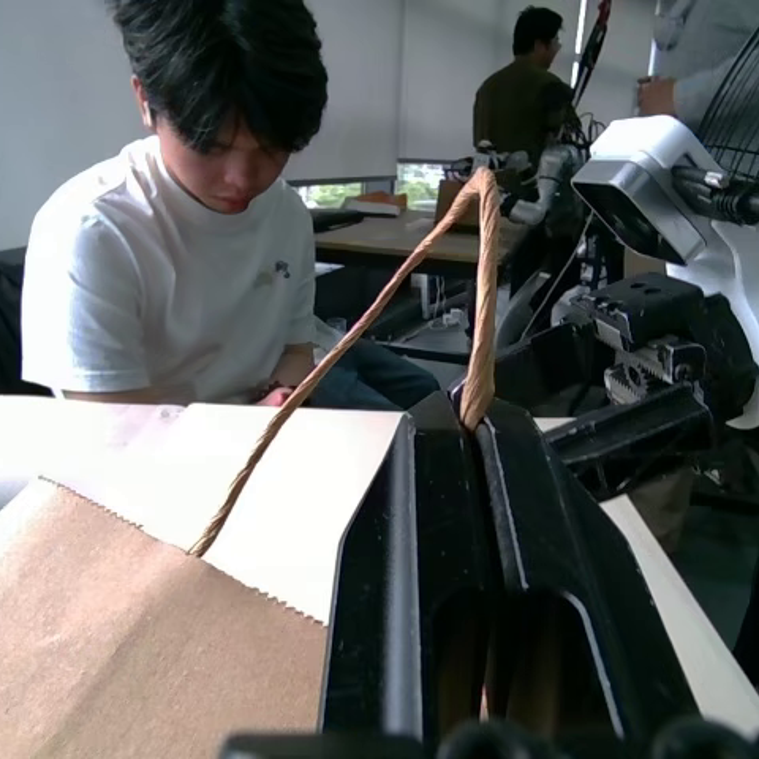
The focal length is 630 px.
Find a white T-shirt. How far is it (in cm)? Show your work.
Location: (179, 285)
Endpoints: (28, 256), (312, 284)
Size in the image = √((312 − 28)² + (284 − 256)²) = 285 px
True size ≈ 39.3 cm
Depth = focal length × true size ÷ size in the image = 630 × 39.3 ÷ 285 = 86.9 cm
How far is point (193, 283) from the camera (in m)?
0.84
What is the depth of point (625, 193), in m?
0.20
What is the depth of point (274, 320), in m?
0.94
